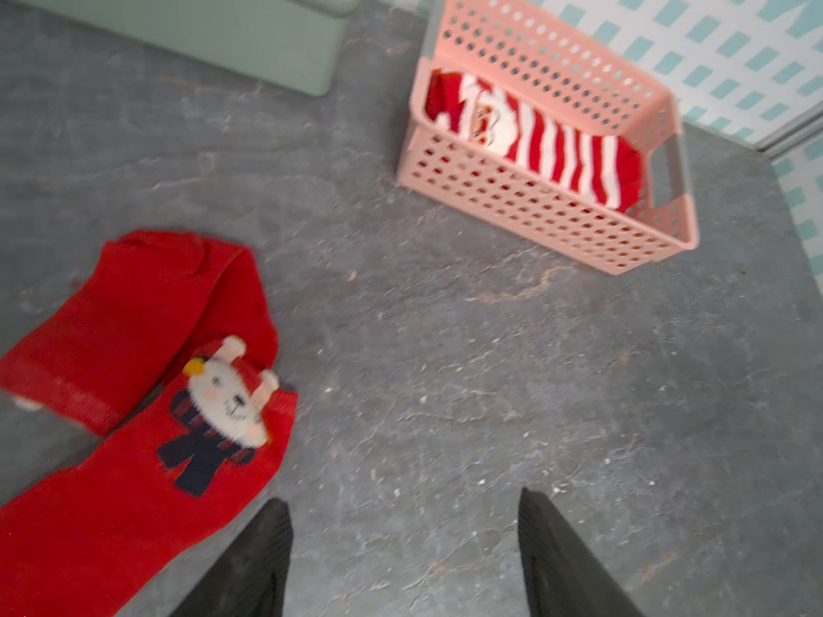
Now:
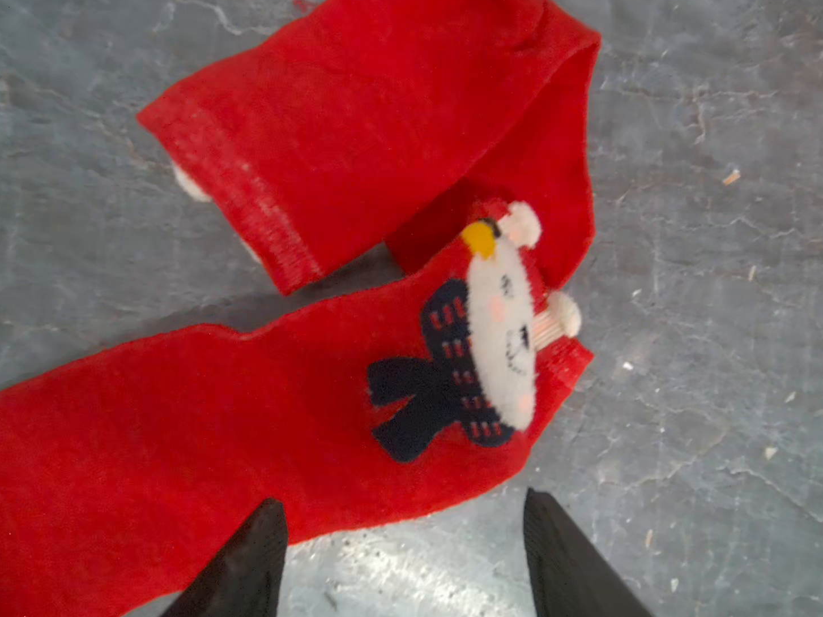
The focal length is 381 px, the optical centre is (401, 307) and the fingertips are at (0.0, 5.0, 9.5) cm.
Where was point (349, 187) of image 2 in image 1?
[124, 368]
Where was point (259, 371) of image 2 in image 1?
[94, 483]
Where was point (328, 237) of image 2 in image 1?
[120, 396]
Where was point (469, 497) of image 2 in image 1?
[251, 498]
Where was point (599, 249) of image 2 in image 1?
[291, 338]
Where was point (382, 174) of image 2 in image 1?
[141, 354]
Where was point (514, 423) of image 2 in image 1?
[251, 445]
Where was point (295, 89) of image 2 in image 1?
[80, 332]
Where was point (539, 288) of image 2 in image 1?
[252, 373]
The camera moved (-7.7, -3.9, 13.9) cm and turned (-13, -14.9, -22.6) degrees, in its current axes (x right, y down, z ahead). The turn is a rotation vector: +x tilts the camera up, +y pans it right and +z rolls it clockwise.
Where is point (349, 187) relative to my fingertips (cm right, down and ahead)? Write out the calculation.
In image 1: (124, 368)
Lens distortion: small
Without the rotation = (124, 368) rotated by (13, 14.9, 22.6) degrees = (263, 200)
Disparity in x = 263 - 349 = -86 px
Pixels from centre = 263 - 401 = -138 px
Depth = (focal length * move right - pixels from centre * move ahead) / disparity = (381 * (-7.7) - (-138) * 13.9) / (-86) = (-2933.7 - (-1918.2)) / (-86) = -1015.5 / (-86) = 11.8 cm
Right of the camera: about -1.6 cm
Down from the camera: about -3.5 cm
Offset = (right, down, depth) - fingertips = (-1.6, -3.5, 11.8) - (0.0, 5.0, 9.5) = (-1.6, -8.5, 2.3) cm
Between the fingers? no
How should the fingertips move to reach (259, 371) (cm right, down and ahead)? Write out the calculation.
In image 1: (94, 483)
Lens distortion: small, but non-square pixels can throw off triangulation
Depth by eye: about 11.6 cm
Right of the camera: about -4.3 cm
Down from the camera: about 1.8 cm
Offset = (right, down, depth) - fingertips = (-4.3, 1.8, 11.6) - (0.0, 5.0, 9.5) = (-4.3, -3.2, 2.1) cm
Between the fingers? no
